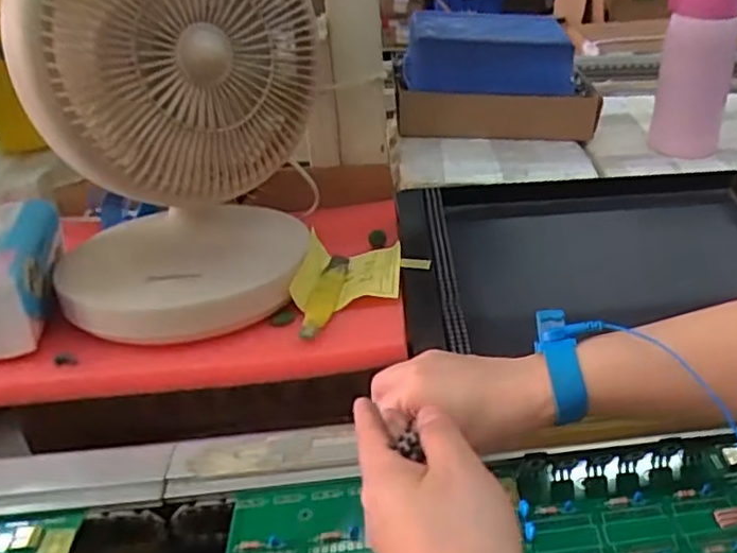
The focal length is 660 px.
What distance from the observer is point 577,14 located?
2110 millimetres

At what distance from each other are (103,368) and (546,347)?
311 mm

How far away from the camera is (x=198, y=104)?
47.8 cm

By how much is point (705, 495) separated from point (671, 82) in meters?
0.48

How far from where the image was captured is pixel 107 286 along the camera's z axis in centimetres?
52.1

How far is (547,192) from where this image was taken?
2.106 feet

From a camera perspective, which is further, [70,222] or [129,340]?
[70,222]

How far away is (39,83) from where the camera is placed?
1.375 ft

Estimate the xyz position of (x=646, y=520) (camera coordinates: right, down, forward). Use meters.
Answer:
(0.172, 0.152, 0.389)

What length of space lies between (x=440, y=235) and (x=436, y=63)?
25.3 centimetres

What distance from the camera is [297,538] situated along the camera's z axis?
1.358 ft

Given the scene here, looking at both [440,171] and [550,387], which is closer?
[550,387]

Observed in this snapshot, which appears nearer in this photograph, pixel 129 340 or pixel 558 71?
pixel 129 340

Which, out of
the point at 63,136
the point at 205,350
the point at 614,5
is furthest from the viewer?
the point at 614,5

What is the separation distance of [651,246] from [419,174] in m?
0.24

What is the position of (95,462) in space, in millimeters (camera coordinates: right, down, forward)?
(-172, 120, 468)

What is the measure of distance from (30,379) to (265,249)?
18.2 cm

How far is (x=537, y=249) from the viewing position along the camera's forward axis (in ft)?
1.96

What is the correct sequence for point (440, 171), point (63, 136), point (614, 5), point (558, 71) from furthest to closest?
point (614, 5)
point (558, 71)
point (440, 171)
point (63, 136)

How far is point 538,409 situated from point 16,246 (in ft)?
1.29

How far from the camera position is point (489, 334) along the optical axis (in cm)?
53.0

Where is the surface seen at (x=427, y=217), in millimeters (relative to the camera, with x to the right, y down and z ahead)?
(56, -54, 601)

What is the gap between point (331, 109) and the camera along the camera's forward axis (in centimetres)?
65.0
